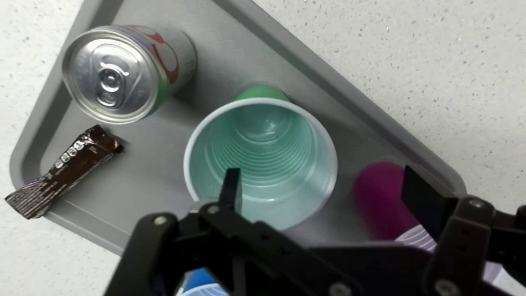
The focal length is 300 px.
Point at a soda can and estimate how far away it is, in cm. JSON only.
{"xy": [123, 76], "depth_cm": 17.0}
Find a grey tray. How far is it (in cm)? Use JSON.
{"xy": [152, 164], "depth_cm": 31.4}
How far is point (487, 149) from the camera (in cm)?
30.8
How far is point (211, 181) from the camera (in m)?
0.21
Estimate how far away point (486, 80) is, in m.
0.28
